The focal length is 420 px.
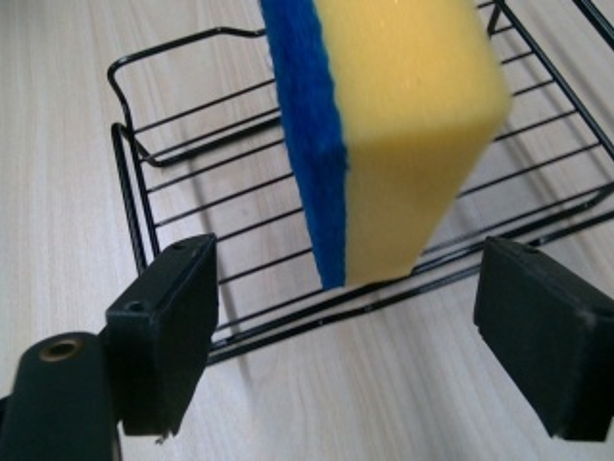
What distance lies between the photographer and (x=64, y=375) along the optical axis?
0.195ft

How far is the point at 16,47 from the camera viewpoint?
0.29m

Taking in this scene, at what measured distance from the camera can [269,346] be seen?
0.634 ft

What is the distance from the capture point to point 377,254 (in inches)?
4.86

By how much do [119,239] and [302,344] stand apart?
0.373ft

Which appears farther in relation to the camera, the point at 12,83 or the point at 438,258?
the point at 12,83

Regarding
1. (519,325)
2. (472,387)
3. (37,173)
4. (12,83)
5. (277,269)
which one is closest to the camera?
(519,325)

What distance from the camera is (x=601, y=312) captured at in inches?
2.59

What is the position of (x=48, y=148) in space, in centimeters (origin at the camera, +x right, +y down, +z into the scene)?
(-15.7, -5.0, 25.2)

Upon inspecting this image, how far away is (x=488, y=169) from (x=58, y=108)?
0.26 m

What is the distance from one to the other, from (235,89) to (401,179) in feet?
0.64

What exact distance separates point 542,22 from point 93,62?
10.93 inches

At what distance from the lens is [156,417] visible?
0.07 meters

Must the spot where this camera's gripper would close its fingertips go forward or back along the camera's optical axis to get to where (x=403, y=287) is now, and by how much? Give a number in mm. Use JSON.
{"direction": "forward", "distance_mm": 82}

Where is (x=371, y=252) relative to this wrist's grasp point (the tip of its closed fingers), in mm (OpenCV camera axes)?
(10, 0, 8)

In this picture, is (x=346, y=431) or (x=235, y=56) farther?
(x=235, y=56)

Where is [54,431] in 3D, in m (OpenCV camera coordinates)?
(-0.030, 0.024, 0.050)

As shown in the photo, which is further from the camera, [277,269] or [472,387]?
[277,269]

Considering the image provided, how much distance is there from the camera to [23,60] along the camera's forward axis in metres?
0.28

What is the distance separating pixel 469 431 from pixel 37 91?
315 millimetres

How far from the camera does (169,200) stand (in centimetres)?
22.8

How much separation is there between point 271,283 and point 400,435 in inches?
3.44

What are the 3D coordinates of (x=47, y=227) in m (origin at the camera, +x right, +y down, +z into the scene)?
(-0.146, -0.002, 0.232)

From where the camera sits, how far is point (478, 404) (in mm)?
174

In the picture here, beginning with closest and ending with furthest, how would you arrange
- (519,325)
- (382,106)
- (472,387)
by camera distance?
(382,106) → (519,325) → (472,387)

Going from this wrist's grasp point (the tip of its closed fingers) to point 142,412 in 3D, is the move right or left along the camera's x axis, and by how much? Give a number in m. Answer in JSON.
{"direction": "left", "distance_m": 0.036}

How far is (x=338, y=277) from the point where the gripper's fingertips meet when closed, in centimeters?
3.1
